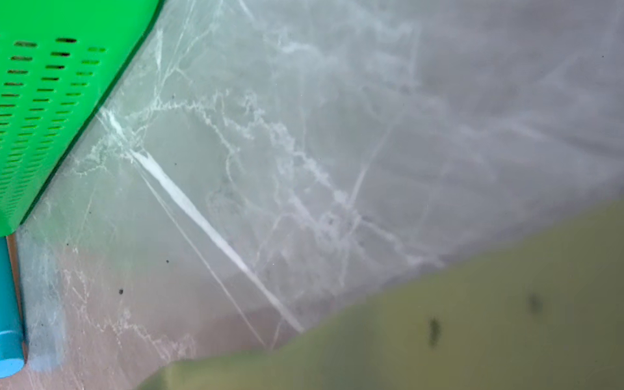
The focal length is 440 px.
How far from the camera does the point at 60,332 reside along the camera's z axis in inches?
9.03

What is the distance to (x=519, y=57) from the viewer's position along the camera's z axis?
0.241 feet

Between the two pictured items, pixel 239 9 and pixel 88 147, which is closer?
pixel 239 9

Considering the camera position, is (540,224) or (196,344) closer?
(540,224)

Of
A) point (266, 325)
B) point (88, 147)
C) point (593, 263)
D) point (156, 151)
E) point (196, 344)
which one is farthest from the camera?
point (88, 147)

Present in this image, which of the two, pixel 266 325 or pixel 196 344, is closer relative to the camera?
pixel 266 325

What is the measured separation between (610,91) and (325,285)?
0.055 meters

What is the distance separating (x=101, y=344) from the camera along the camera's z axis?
18.3 cm

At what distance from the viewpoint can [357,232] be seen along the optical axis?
0.298 ft

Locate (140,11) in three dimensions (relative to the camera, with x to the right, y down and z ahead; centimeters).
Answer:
(-6.0, -6.0, 14.8)

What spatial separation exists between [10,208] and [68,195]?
64mm

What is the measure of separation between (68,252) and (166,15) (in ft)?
0.469

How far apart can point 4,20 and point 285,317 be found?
11.5cm

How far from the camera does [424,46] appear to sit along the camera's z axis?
84mm

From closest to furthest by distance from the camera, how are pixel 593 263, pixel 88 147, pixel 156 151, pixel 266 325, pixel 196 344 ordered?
pixel 593 263
pixel 266 325
pixel 196 344
pixel 156 151
pixel 88 147

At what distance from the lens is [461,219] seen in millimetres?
77

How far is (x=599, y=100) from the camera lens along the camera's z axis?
66 millimetres

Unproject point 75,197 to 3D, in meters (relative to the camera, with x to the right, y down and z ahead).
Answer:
(-0.130, 0.001, 0.221)

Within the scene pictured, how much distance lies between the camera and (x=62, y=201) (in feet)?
0.781

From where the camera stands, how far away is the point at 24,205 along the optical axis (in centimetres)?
26.1

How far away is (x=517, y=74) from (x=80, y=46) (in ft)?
0.443

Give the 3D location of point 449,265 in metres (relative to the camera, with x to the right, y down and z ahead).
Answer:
(0.022, 0.011, 0.078)

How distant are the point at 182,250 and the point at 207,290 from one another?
0.061 ft
